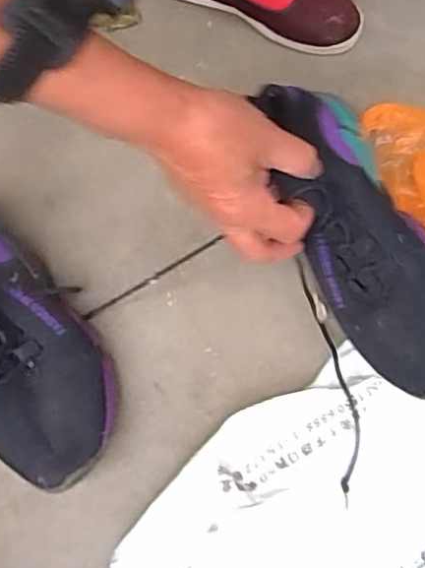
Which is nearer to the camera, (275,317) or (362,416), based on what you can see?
(362,416)

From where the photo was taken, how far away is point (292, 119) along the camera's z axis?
0.392 meters

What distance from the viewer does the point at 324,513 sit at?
444 millimetres

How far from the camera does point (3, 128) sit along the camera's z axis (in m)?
0.590

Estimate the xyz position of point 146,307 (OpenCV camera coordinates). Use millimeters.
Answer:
(-51, 15, 521)

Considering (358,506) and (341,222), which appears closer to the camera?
(341,222)

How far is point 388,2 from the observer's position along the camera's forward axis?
58.4 centimetres

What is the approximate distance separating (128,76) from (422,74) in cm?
36.5

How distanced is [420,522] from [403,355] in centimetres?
12.2

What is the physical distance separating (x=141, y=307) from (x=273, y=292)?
106 millimetres

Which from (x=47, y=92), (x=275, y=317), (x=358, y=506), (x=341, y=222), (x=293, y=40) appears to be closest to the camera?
(x=47, y=92)

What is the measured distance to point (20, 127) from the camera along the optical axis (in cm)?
58.8

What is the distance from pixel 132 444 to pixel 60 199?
216 mm

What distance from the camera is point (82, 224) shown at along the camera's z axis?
1.824 feet

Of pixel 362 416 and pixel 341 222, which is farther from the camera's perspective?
pixel 362 416

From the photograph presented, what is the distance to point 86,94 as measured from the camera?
0.291 m

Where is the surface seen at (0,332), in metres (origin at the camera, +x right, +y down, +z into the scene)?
(-0.143, 0.028, 0.468)

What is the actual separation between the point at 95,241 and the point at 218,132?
0.249 m

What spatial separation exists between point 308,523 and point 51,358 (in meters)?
0.209

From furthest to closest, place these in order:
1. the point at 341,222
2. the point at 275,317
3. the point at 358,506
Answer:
the point at 275,317 > the point at 358,506 > the point at 341,222

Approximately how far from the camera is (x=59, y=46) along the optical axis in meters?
0.274

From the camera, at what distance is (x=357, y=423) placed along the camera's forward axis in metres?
0.440

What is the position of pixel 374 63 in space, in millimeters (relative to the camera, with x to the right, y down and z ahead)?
(159, -218, 565)
